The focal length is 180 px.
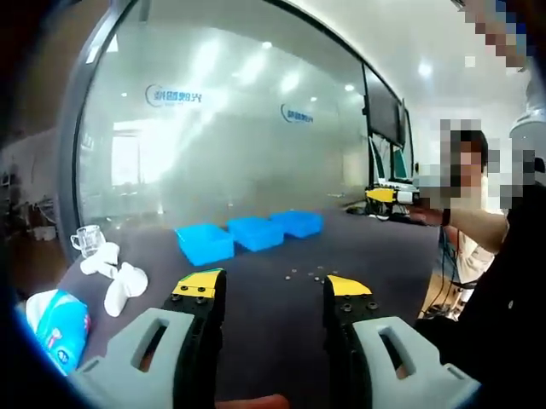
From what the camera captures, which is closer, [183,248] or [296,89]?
[183,248]

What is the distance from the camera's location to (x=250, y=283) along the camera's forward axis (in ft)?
1.010

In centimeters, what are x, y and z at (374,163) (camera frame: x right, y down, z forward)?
(55.6, -20.2, 92.1)

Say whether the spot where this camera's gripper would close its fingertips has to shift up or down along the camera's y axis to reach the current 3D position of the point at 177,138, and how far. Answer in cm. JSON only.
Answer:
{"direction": "up", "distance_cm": 27.3}

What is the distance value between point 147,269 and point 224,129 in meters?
0.592

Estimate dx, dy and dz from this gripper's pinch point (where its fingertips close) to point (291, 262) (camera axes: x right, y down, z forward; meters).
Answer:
(0.034, 0.096, 0.267)

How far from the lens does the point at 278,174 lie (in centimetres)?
88.2

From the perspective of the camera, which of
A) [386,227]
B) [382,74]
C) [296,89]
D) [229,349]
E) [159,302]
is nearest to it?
[229,349]

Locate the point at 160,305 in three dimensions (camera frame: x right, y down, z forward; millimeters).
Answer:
(-187, 173, 207)

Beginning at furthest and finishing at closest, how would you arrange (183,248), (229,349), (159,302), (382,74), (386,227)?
(382,74) → (386,227) → (183,248) → (159,302) → (229,349)

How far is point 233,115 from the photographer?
70.0cm

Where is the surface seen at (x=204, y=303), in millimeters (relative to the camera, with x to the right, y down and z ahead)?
(-35, 51, 71)

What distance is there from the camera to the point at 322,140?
1060 mm

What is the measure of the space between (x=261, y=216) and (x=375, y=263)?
1.916ft

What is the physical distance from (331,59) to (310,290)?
5.099 ft

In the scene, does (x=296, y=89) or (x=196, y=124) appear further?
(x=296, y=89)

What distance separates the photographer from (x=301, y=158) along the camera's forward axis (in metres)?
0.967

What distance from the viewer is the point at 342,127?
3.908 feet

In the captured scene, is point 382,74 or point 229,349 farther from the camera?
point 382,74

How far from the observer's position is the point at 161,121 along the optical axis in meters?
0.523

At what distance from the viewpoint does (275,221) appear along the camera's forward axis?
0.657 m

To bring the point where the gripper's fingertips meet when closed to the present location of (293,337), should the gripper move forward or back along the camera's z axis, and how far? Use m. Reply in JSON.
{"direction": "forward", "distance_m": 0.051}

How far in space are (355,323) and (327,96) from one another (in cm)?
129.9

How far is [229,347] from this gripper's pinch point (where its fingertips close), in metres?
0.142

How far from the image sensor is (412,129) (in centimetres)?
255.9

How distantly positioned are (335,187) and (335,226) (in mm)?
574

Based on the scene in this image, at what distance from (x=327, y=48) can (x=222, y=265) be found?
5.314 feet
